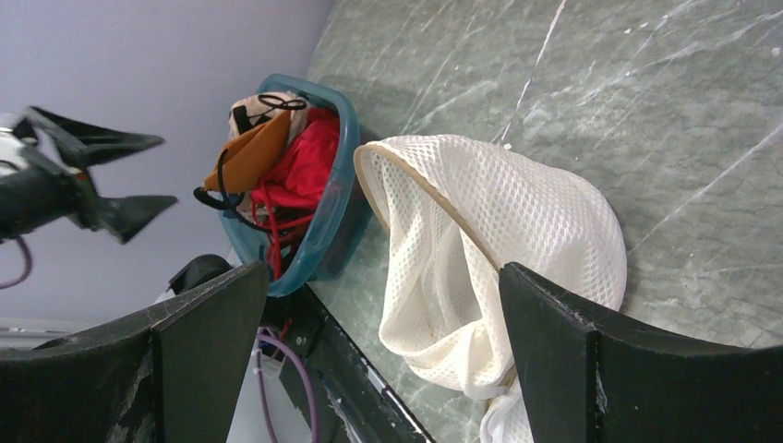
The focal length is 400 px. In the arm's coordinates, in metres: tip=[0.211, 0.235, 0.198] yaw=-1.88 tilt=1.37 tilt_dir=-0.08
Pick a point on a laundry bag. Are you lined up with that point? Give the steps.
Laundry bag: pixel (479, 209)
Where the gripper would land, going straight down: (602, 321)
Gap right in the picture ≈ -0.017 m
Gap up in the picture ≈ 0.056 m
Picture right, in the arm's axes = (cos(yaw), sin(yaw)) = (cos(-1.88), sin(-1.88)) = (-0.304, -0.953)
Picture up, in the arm's axes = (-sin(yaw), cos(yaw)) = (0.953, -0.304)
Move = gap right · picture right + gap up · picture up = -0.017 · (-0.304, -0.953) + 0.056 · (0.953, -0.304) = (0.059, -0.001) m
Goal = tip + move = (0.211, 0.235) + (0.059, -0.001) = (0.270, 0.234) m
Length of the move = √(0.059² + (-0.001)²) = 0.059 m
Lined up (within 0.02 m)? 0.059 ≥ 0.02, so no
